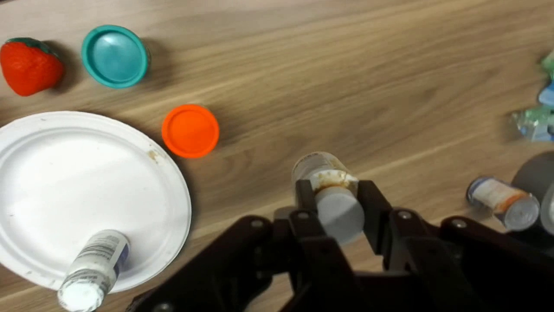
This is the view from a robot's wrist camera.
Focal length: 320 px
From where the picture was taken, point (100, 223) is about 0.365 m away.
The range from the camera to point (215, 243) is 0.109 m.
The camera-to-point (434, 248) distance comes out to 0.099 m.
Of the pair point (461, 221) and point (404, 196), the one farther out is point (404, 196).
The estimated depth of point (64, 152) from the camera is 0.333 m.
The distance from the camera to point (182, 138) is 0.297 m.
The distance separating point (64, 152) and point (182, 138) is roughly 0.140 m.
